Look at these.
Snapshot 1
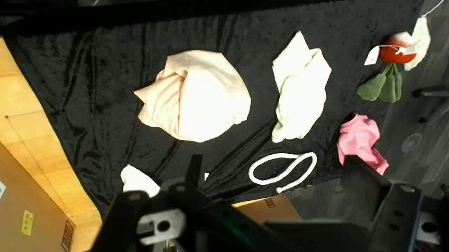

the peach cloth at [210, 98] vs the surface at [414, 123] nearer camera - the peach cloth at [210, 98]
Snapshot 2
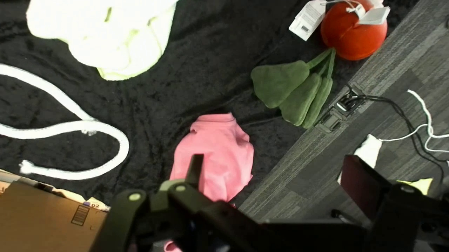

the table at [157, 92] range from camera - 387 mm
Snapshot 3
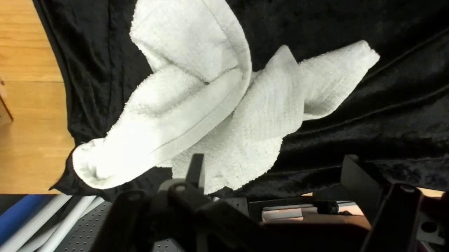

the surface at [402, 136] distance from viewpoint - 299 mm
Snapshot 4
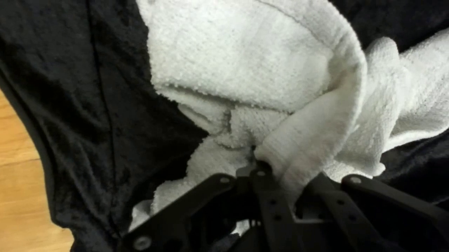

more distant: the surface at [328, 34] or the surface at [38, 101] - the surface at [38, 101]
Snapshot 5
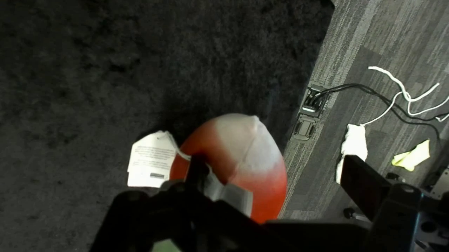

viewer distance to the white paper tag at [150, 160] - 202 mm
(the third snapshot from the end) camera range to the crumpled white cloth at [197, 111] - 239 mm
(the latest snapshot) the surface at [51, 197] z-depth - 189 mm
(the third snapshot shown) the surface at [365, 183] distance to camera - 134 mm
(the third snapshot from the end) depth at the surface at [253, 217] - 927 mm
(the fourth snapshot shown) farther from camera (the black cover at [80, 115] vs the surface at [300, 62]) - the black cover at [80, 115]
